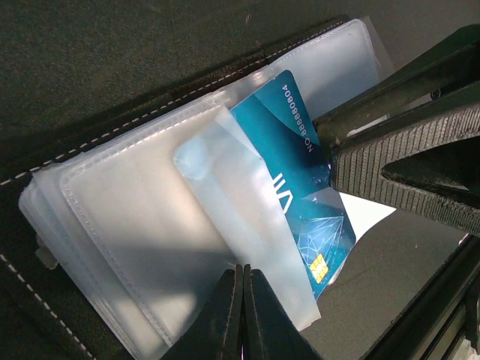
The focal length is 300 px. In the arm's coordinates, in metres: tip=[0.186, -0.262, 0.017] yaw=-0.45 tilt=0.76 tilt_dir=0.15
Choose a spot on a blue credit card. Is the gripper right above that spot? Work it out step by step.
Blue credit card: at (272, 116)
Where the gripper would land: (221, 273)
Offset right in the image ≈ 0.011 m
Offset up in the image ≈ 0.054 m
Image right, in the arm's axes = (cos(yaw), sin(yaw)) = (cos(-0.45), sin(-0.45)) = (0.900, -0.435)
Image up, in the arm's axes = (-sin(yaw), cos(yaw)) = (0.435, 0.900)
Move = offset right · image right + offset up · image up = 0.011 · (0.900, -0.435) + 0.054 · (0.435, 0.900) = (0.033, 0.044) m
Target = tip + move = (0.186, -0.262) + (0.033, 0.044) = (0.219, -0.218) m
Length of the move = √(0.033² + 0.044²) = 0.055 m
Lined up (within 0.02 m)? 0.055 ≥ 0.02, so no
